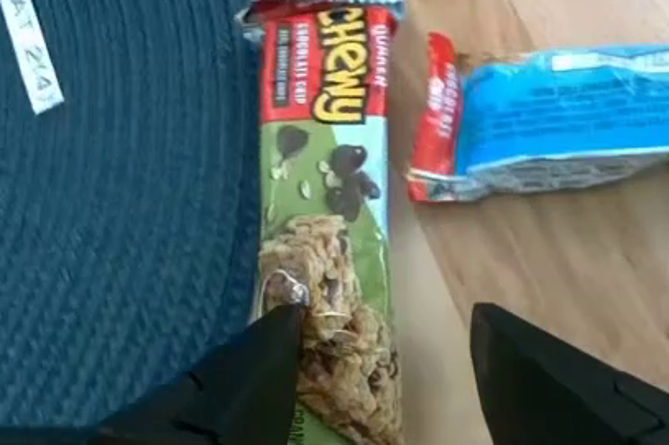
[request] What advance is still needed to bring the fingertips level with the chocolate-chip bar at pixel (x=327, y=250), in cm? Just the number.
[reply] 0.8
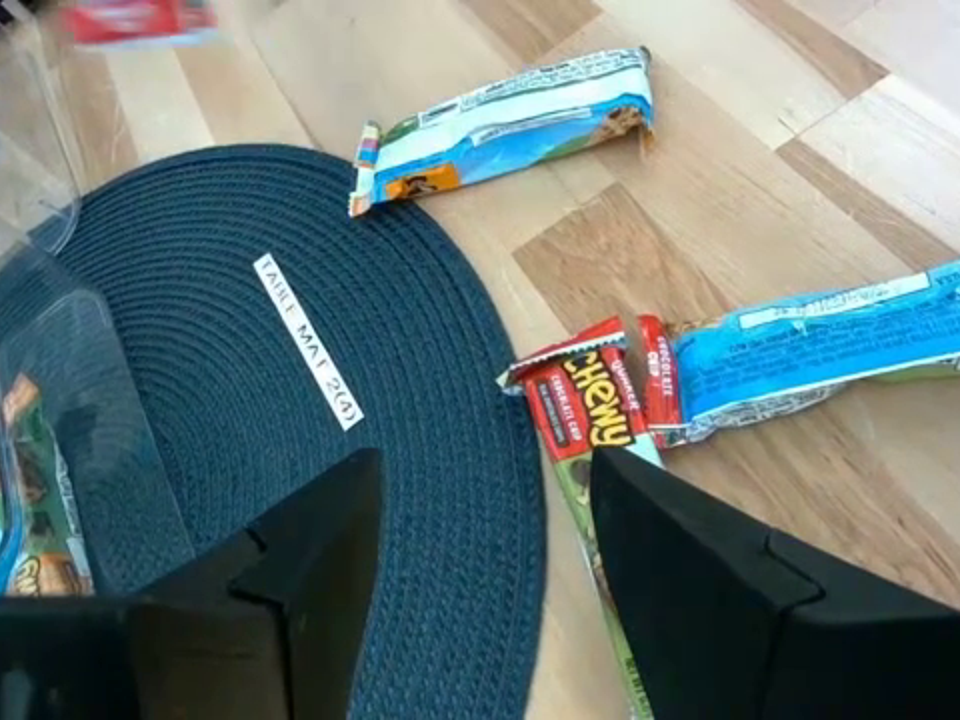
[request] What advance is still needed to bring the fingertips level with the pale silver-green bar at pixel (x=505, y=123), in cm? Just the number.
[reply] 16.2
